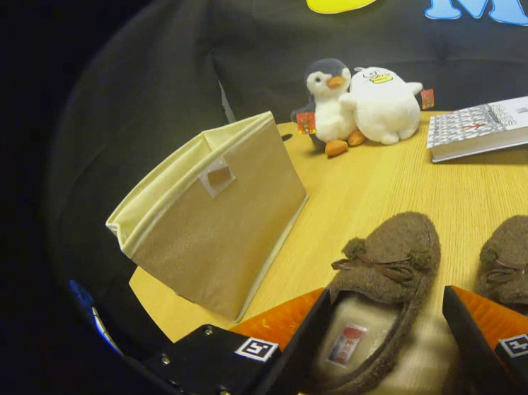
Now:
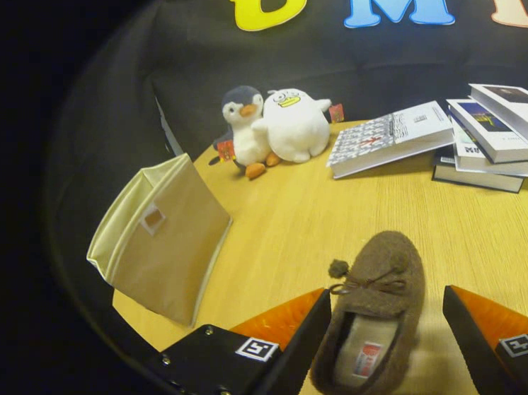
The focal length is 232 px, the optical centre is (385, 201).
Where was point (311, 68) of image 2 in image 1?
[392, 55]
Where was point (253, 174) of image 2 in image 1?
[333, 151]
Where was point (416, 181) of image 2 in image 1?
[521, 173]
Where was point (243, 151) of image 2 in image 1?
[326, 125]
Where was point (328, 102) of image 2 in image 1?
[419, 86]
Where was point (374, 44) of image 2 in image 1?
[456, 37]
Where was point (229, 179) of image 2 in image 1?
[302, 156]
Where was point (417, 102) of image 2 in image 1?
[506, 96]
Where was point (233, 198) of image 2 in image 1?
[310, 173]
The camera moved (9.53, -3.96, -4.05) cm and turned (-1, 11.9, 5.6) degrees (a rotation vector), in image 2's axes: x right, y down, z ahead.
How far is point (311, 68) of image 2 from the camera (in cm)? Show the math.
In image 1: (392, 55)
Lens distortion: too large to triangulate
Estimated depth: about 62.8 cm
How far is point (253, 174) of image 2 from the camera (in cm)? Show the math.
In image 1: (333, 151)
Lens distortion: too large to triangulate
Estimated depth: about 48.6 cm
